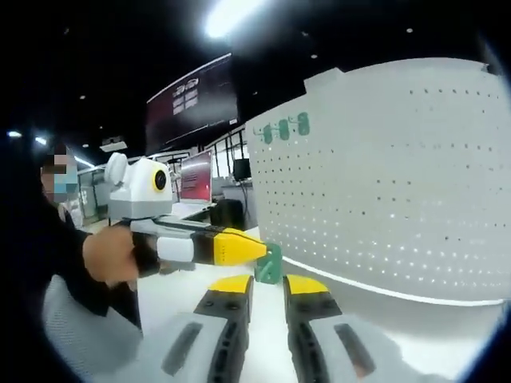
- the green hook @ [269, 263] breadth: 0.024 metres
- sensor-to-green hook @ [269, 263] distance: 0.146 metres
